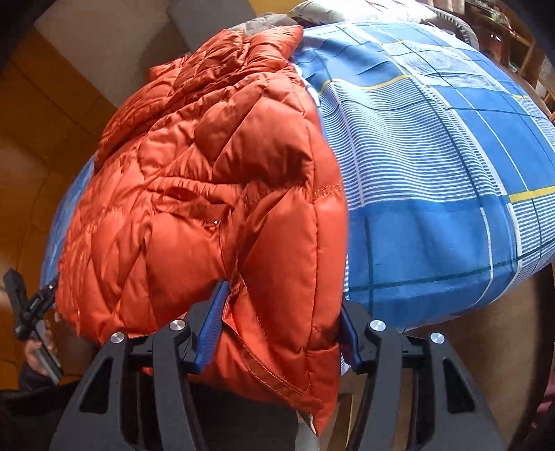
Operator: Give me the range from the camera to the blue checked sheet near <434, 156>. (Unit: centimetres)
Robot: 12.9
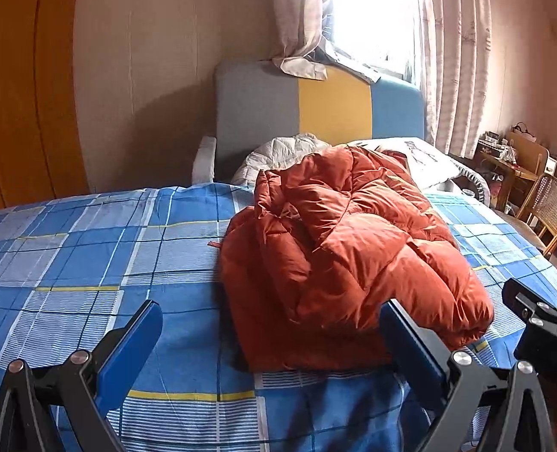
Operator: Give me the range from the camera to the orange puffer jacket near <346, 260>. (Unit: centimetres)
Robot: 19.4
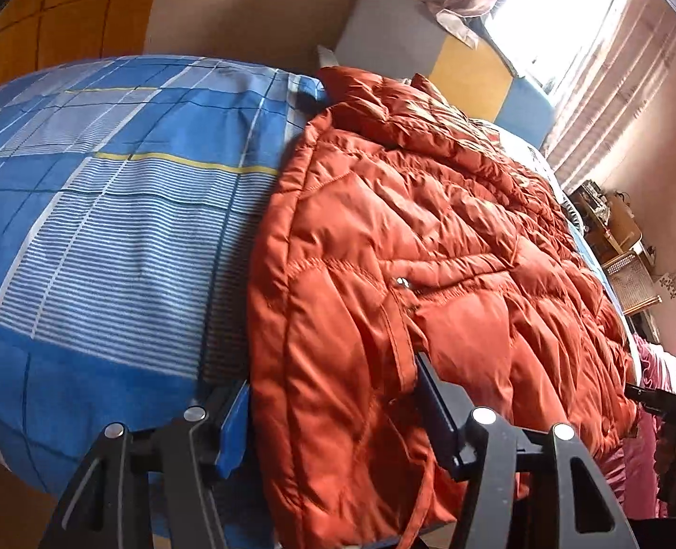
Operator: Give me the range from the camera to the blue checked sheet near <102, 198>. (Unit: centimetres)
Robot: 12.9
